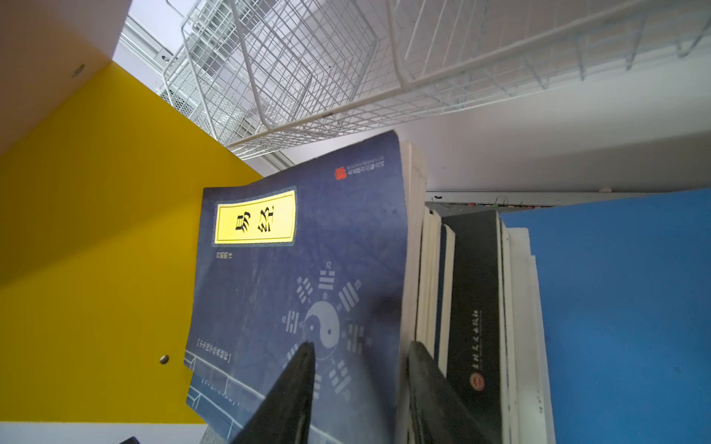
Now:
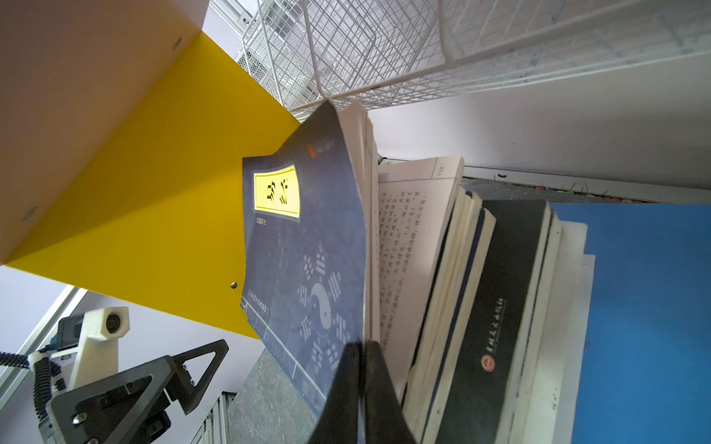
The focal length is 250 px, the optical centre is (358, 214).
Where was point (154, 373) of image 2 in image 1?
out of view
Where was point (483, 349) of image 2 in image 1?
[470, 367]
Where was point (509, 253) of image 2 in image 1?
[473, 264]
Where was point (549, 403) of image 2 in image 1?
[536, 408]
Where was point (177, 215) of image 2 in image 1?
[79, 281]
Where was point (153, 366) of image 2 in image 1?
out of view
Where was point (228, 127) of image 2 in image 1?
[151, 167]
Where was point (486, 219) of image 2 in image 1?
[447, 234]
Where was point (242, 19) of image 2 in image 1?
[161, 56]
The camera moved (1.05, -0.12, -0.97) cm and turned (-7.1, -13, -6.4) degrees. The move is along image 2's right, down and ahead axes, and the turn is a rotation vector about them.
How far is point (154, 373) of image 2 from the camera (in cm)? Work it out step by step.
Match in image 1: out of view, so can't triangulate
Estimated depth ≈ 21.3 cm
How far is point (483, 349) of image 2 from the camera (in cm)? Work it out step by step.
Match in image 1: (470, 367)
Lens distortion: small, but non-square pixels can throw off triangulation
Estimated depth ≈ 12.0 cm
